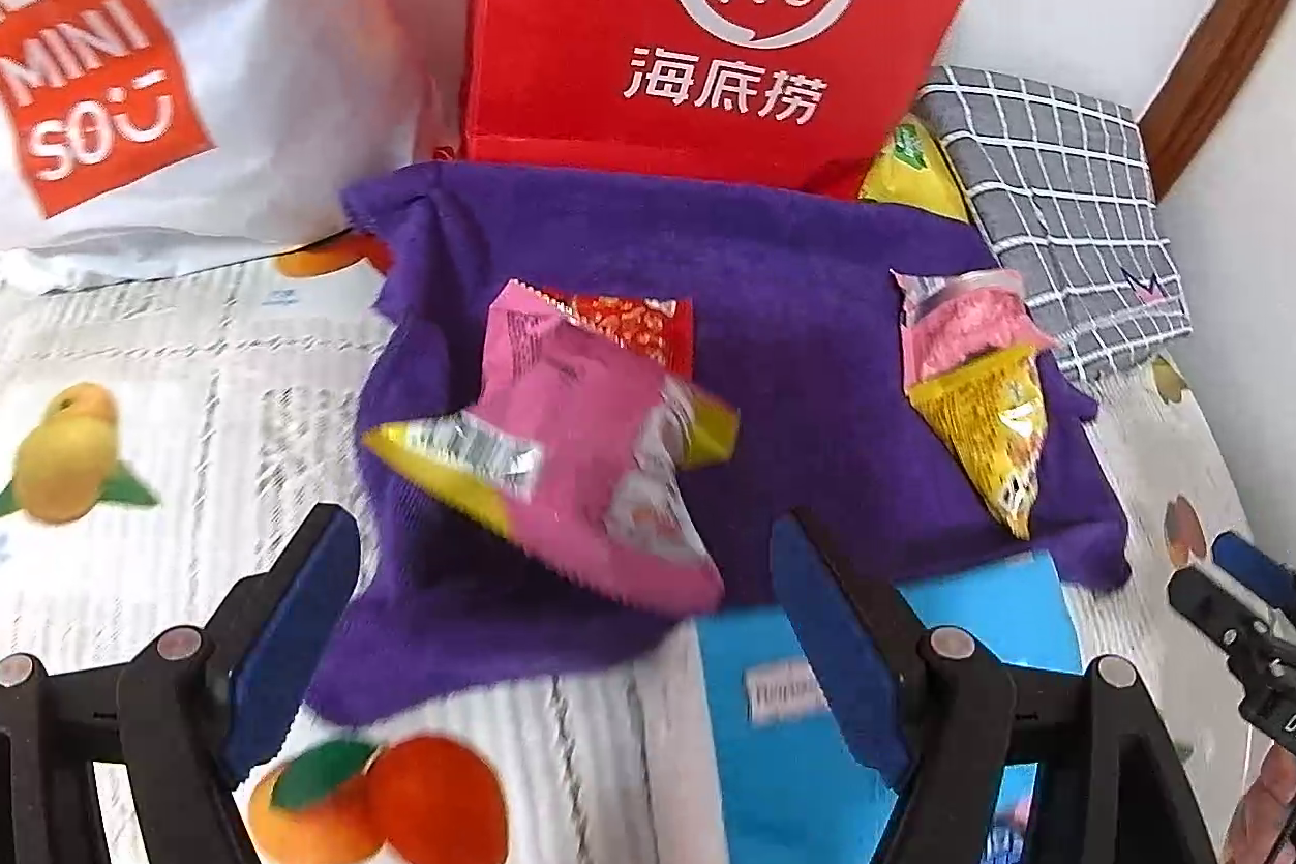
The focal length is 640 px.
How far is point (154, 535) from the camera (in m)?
0.189
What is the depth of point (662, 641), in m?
0.169
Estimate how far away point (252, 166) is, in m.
0.217
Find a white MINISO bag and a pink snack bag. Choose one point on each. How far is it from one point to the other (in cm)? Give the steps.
White MINISO bag: pixel (123, 22), depth ≈ 15.3 cm
Pink snack bag: pixel (572, 447), depth ≈ 16.5 cm
Offset across the image ≈ 19.9 cm
Depth offset = 16.5 − 15.3 = 1.2 cm
Total distance = √(offset across the image² + depth offset²) = √(19.9² + 1.2²) = 19.9 cm
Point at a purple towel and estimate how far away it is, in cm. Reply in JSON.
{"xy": [790, 284], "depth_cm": 31.2}
